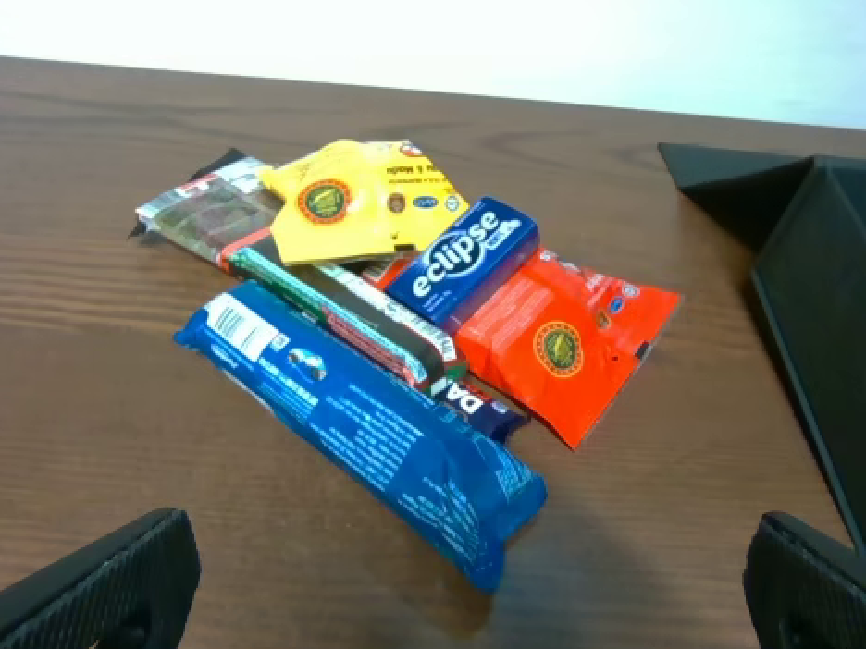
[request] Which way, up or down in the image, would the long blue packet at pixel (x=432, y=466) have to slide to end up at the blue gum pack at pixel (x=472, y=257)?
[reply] Up.
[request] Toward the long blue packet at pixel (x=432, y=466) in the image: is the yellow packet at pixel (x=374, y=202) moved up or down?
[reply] Down.
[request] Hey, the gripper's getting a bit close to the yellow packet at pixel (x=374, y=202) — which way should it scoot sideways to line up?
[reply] Left.
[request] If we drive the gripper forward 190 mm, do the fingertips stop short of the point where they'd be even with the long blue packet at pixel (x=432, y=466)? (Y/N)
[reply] N.
